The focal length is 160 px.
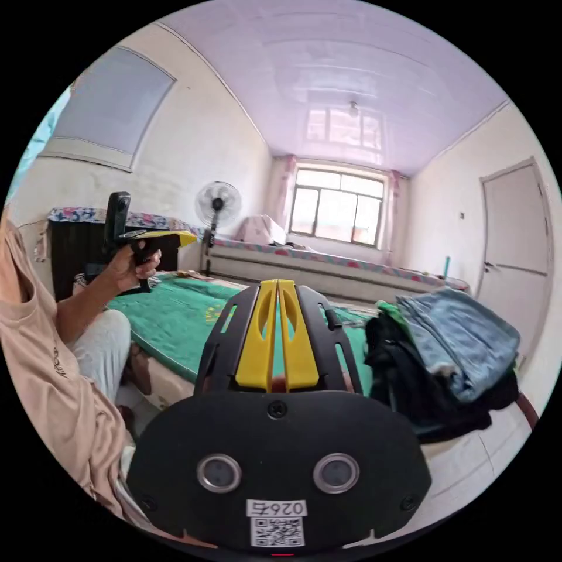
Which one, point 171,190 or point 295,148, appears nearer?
point 171,190

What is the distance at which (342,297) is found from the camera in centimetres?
175.3

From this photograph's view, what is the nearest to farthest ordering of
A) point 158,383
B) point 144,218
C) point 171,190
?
point 158,383 → point 144,218 → point 171,190

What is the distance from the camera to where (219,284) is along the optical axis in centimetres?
122.4

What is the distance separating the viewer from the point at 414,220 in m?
2.801

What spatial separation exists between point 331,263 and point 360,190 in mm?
3069

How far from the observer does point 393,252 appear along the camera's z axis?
10.881 feet

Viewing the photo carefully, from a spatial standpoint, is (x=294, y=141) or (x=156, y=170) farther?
(x=294, y=141)

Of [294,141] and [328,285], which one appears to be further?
[294,141]

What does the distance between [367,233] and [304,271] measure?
2819 millimetres

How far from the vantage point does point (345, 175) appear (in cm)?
343.9

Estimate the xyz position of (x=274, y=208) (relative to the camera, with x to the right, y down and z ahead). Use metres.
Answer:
(-0.199, -1.824, 3.689)

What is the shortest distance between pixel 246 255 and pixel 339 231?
2.764 meters

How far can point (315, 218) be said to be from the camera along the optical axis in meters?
3.802

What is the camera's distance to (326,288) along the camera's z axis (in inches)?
69.92

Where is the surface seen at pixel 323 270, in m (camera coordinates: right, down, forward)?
(0.445, -0.150, 1.749)

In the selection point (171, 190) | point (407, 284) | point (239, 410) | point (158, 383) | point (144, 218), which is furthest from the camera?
point (407, 284)

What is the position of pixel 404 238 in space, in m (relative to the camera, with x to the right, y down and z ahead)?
(2.909, -1.090, 3.184)

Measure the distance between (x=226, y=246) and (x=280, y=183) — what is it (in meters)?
2.630

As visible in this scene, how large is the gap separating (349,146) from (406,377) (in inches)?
159.44

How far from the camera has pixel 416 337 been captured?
0.314 m

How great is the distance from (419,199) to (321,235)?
2.491 metres

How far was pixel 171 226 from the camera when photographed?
1.307m
